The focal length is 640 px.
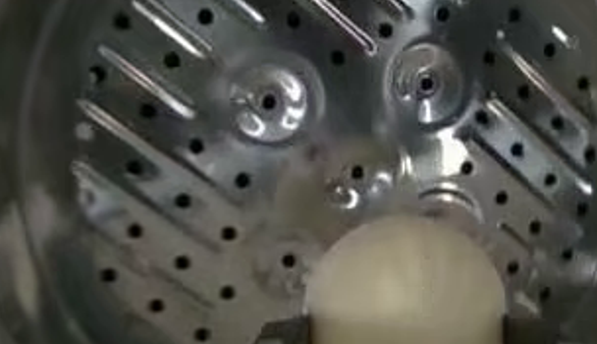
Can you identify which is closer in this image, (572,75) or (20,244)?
(20,244)

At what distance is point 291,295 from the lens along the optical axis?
0.965 feet

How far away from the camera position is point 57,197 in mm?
266

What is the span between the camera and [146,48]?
0.272 meters

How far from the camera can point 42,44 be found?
9.80 inches

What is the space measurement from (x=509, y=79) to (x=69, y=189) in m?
0.197

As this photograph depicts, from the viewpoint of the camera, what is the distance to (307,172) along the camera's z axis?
0.943 feet

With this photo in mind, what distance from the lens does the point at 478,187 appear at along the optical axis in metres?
0.298

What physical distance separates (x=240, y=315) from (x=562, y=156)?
17.0 cm

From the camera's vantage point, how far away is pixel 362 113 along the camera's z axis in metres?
0.286

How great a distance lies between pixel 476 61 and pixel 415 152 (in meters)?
0.050

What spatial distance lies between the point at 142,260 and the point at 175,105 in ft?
0.221

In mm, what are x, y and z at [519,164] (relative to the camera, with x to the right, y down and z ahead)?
(106, -4, 298)

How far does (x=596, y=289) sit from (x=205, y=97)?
0.687ft

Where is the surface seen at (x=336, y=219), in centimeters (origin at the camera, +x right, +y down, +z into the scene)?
(1.8, 2.1, 29.2)

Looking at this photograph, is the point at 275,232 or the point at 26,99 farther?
the point at 275,232

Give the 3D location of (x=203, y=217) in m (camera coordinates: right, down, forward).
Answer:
(-0.040, 0.020, 0.285)

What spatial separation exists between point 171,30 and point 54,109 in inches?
2.17

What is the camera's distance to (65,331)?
26.0 cm

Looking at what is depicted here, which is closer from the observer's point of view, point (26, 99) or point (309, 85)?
point (26, 99)

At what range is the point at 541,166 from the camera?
299 mm
